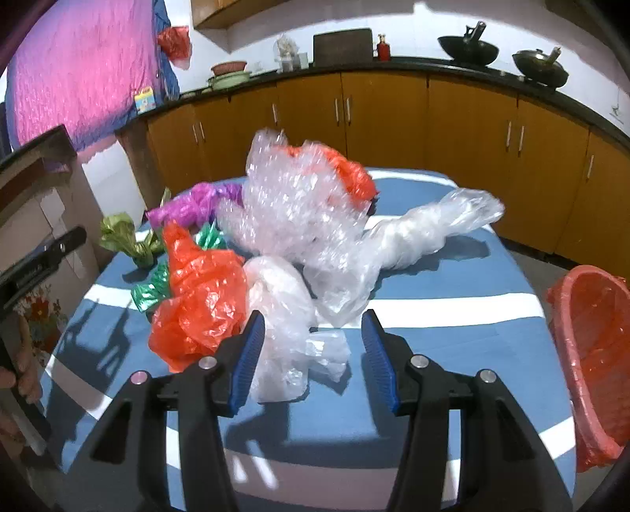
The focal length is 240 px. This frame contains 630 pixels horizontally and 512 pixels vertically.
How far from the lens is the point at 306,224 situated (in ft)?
0.490

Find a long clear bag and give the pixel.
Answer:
(425,232)

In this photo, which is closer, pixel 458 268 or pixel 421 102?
pixel 458 268

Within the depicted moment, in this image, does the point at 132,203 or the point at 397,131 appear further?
the point at 132,203

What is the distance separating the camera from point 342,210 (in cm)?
14.8

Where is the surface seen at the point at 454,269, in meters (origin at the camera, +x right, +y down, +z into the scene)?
(0.135, 0.012, 0.204)

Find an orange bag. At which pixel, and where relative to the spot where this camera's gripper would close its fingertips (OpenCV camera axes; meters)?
(201, 299), offset (-0.070, -0.010, 0.006)

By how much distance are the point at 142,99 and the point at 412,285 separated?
6.135ft

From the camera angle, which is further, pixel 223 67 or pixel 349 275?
pixel 223 67

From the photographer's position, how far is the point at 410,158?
93.1cm

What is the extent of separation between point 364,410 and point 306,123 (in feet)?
4.022

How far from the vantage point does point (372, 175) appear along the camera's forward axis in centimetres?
38.0

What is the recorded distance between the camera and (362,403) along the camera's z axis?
0.129 metres

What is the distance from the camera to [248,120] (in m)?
1.241

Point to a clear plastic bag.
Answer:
[284,315]

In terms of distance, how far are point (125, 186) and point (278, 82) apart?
123.9 cm

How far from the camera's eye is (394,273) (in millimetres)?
212

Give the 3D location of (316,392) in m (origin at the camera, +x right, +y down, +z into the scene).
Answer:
(0.002, 0.087, 0.138)

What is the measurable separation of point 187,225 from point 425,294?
0.276m

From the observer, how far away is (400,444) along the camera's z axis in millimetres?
103
